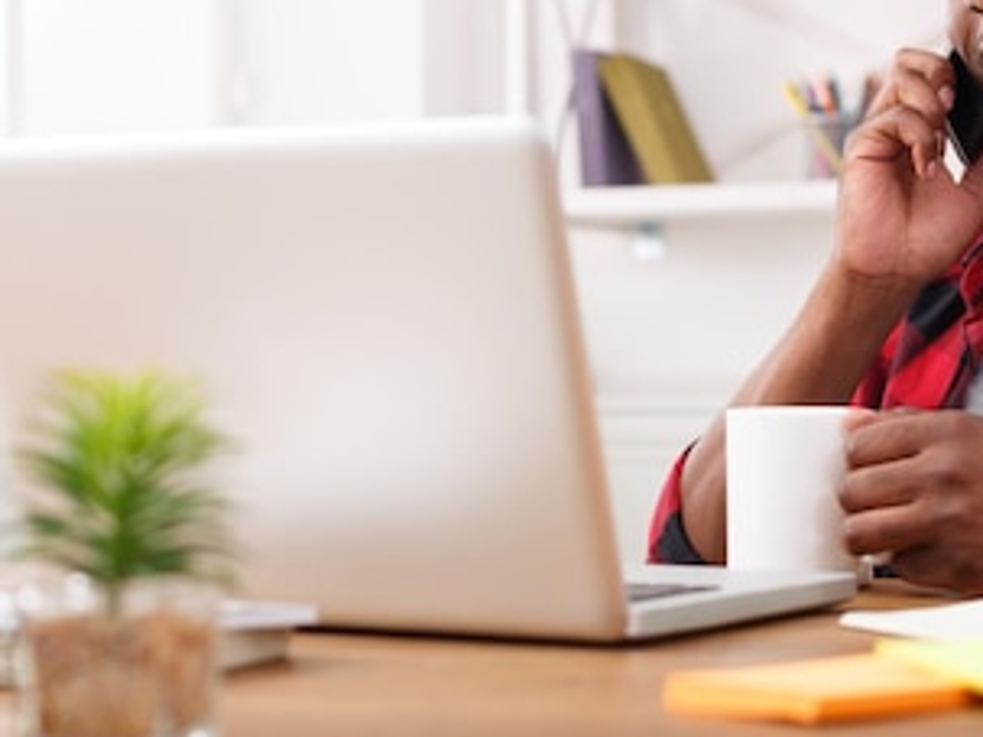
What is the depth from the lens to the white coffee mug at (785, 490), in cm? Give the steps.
Opposite edges: (794, 406), (794, 573)
Physical size across the view ≈ 8.9 cm
Size in pixels = 573 - 406 = 167 px
Focal length ≈ 2520 px
Depth = focal length · physical size / size in pixels = 2520 · 8.9 / 167 = 134.3 cm
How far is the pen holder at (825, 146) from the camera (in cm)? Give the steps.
Opposite edges: (828, 114), (828, 178)
Physical size across the view ≈ 7.7 cm
Size in pixels = 178 - 114 = 64 px
Depth = focal length · physical size / size in pixels = 2520 · 7.7 / 64 = 303.2 cm
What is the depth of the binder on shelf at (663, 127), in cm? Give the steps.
Opposite edges: (622, 53), (683, 184)
Physical size across the view ≈ 18.1 cm
Size in pixels = √((683 - 622)² + (184 - 53)²) = 145 px
Depth = focal length · physical size / size in pixels = 2520 · 18.1 / 145 = 314.6 cm
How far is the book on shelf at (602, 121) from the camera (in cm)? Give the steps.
Opposite edges: (594, 51), (614, 186)
Physical size across the view ≈ 17.1 cm
Size in pixels = √((614 - 594)² + (186 - 51)²) = 136 px
Depth = focal length · physical size / size in pixels = 2520 · 17.1 / 136 = 316.9 cm
